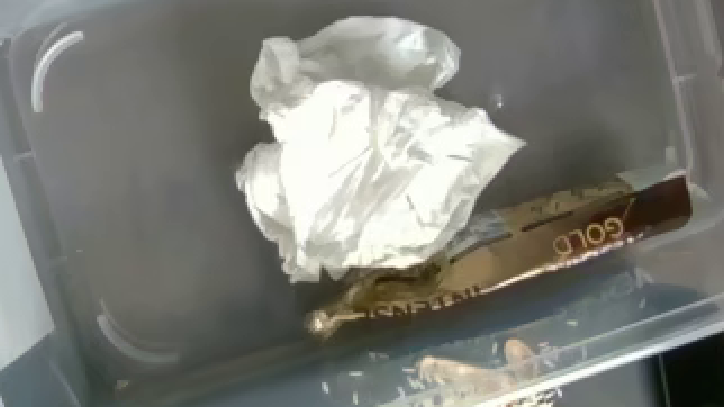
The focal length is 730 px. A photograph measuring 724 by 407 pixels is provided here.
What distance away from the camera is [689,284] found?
11.17 inches

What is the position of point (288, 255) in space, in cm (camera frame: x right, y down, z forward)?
(-3.0, 2.1, 29.9)

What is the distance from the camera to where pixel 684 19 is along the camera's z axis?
1.133ft

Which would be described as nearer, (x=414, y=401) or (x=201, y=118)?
(x=414, y=401)

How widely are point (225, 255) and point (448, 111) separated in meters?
0.121

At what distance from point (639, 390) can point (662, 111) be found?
13.5 centimetres

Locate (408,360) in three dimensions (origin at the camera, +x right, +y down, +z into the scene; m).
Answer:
(0.019, 0.065, 0.306)

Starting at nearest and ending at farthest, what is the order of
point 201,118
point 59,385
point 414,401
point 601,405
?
point 414,401, point 59,385, point 201,118, point 601,405

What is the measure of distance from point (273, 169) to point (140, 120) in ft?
0.228

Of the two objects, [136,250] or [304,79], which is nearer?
[304,79]

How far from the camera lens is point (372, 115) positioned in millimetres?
266

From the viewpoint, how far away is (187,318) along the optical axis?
325 mm

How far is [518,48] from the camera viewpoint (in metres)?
0.339

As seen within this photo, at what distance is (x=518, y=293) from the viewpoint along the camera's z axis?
319 millimetres

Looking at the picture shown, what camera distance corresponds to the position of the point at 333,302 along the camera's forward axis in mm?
307

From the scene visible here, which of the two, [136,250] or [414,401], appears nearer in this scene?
[414,401]

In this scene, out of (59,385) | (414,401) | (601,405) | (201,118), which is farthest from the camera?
(601,405)

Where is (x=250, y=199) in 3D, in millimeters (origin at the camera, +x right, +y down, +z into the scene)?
(-46, -2, 298)

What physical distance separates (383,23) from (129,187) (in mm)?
131

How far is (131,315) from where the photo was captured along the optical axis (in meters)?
0.321

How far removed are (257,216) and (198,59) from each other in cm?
7.5

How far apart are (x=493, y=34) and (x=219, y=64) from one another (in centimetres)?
12.6

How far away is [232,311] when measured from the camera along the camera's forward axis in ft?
1.075
